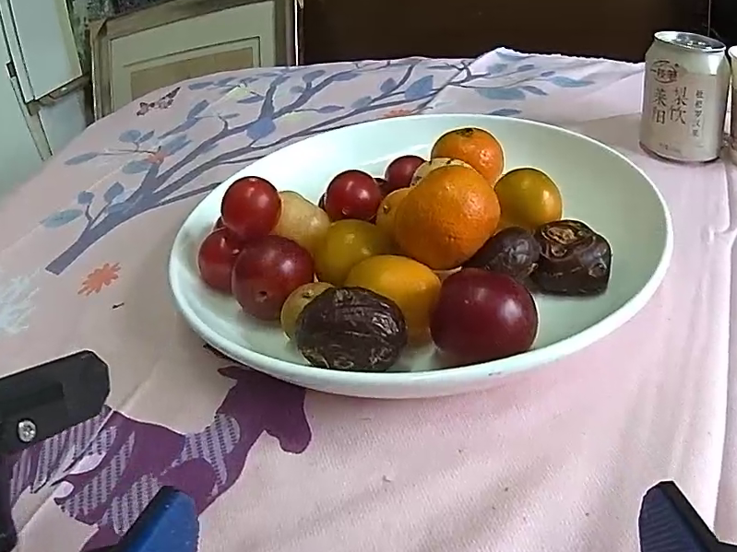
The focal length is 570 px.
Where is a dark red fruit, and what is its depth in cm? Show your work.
Pixel: (270, 267)
Edges: (240, 304), (297, 244)
Size in pixels = √((297 - 240)² + (304 - 244)²) = 83 px
True size ≈ 3.8 cm
Depth = focal length · true size / size in pixels = 570 · 3.8 / 83 = 26.1 cm
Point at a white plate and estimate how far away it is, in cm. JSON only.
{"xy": [603, 193], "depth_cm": 30.8}
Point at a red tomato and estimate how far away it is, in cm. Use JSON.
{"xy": [250, 205], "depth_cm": 24.9}
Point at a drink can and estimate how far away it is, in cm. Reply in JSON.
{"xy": [685, 85], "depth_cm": 33.5}
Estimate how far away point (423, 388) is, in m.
0.19
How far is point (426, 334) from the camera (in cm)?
23.6
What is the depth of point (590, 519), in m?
0.18
